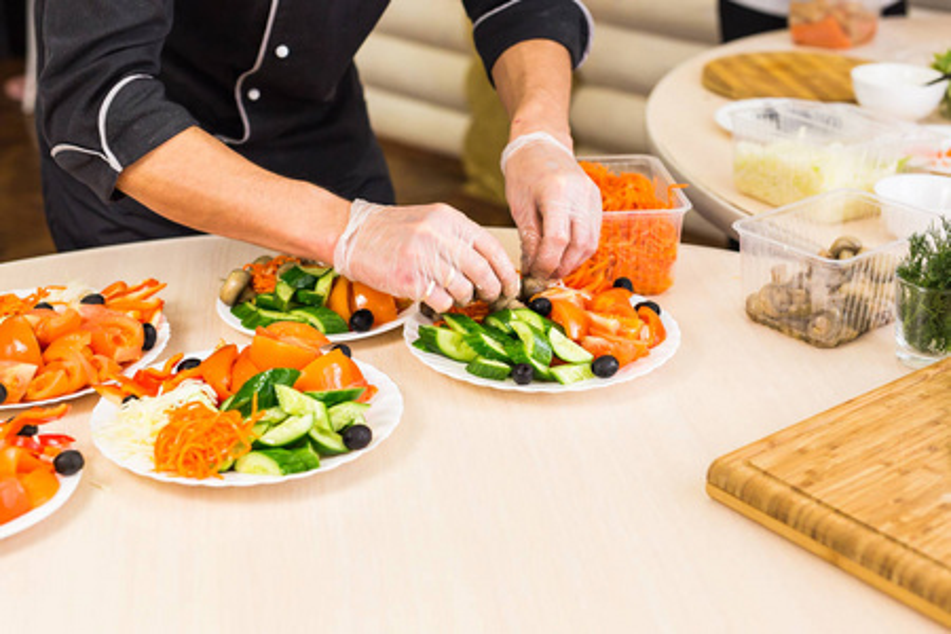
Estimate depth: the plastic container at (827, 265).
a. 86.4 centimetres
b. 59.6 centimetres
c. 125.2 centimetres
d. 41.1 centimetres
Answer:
c
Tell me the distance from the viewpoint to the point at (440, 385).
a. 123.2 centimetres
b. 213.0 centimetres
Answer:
a
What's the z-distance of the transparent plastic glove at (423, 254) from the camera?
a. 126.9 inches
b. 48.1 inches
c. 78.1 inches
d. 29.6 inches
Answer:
b
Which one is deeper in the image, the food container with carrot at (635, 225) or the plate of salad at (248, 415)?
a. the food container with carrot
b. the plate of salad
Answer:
a
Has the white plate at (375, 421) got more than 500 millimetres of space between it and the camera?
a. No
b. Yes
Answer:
b
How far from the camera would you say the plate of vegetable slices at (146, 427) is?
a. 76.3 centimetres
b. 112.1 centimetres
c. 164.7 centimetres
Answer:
b
